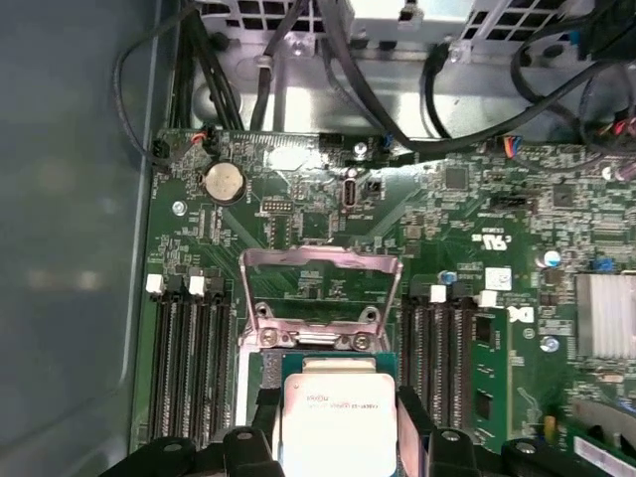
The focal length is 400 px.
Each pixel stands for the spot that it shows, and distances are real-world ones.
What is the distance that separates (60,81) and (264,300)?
12.6 cm

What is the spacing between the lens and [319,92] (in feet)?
0.76

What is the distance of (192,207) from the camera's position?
208 mm

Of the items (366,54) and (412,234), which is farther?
(366,54)

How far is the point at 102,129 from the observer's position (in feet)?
0.54

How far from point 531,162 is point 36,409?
0.809ft

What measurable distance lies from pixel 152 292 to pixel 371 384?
0.363 ft

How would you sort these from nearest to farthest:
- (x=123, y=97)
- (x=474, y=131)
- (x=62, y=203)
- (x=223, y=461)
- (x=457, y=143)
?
1. (x=223, y=461)
2. (x=62, y=203)
3. (x=123, y=97)
4. (x=457, y=143)
5. (x=474, y=131)

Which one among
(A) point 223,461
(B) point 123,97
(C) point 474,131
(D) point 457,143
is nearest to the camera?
(A) point 223,461

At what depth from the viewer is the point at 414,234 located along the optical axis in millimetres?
205

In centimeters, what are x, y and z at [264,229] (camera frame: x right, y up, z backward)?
(-2.7, 0.7, -20.7)

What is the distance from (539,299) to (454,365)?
57mm

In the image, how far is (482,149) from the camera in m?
0.21

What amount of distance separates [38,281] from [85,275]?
2.8cm

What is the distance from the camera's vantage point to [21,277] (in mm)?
122

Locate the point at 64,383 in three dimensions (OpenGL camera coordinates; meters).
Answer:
(-0.094, -0.052, -0.146)

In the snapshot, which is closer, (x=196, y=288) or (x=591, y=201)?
(x=196, y=288)

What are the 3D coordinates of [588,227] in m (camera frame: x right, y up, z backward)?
(0.146, 0.008, -0.208)

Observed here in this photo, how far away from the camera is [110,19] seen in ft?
0.55

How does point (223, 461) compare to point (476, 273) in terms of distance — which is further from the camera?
point (476, 273)

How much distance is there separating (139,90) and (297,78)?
88 millimetres

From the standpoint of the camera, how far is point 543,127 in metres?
0.23

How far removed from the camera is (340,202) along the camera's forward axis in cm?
20.9
